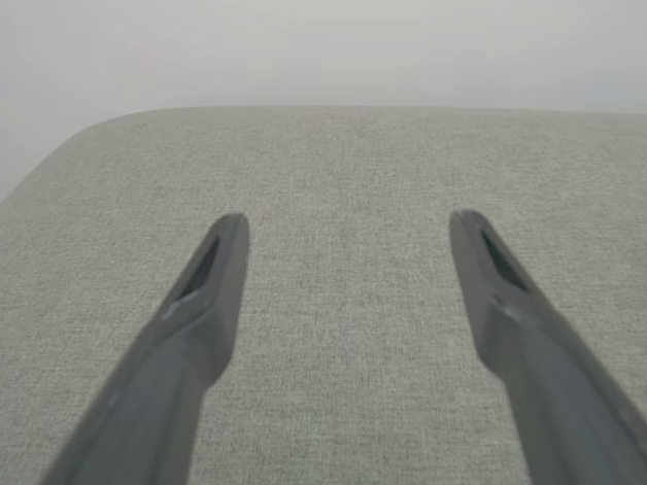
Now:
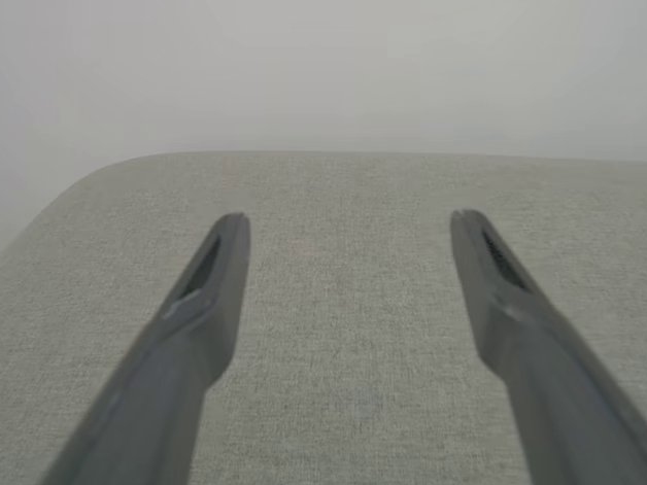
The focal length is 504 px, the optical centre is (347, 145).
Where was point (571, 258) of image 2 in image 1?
[581, 210]
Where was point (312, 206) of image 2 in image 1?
[313, 159]
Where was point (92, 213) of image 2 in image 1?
[85, 169]
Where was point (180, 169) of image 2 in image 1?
[175, 124]
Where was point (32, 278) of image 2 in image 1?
[25, 235]
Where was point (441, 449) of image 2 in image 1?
[452, 401]
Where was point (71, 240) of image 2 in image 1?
[64, 196]
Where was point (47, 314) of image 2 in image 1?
[42, 271]
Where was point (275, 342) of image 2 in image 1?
[278, 296]
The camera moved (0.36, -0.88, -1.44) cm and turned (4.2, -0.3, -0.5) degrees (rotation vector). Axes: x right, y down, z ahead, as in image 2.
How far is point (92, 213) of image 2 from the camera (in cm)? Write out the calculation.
Same point in image 1: (85, 169)
Lens distortion: small
With the camera's turn undone = (85, 169) rotated by (-4.2, 0.3, 0.5) degrees = (86, 204)
Disparity in y = 204 - 213 = -9 px, too small to triangulate
Estimated depth ≈ 41.0 cm
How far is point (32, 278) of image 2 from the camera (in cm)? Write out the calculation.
Same point in image 1: (25, 235)
Lens distortion: small
With the camera's turn undone = (25, 235) rotated by (-4.2, 0.3, 0.5) degrees = (23, 270)
Disparity in x = 23 - 32 = -9 px, too small to triangulate
Estimated depth ≈ 34.1 cm
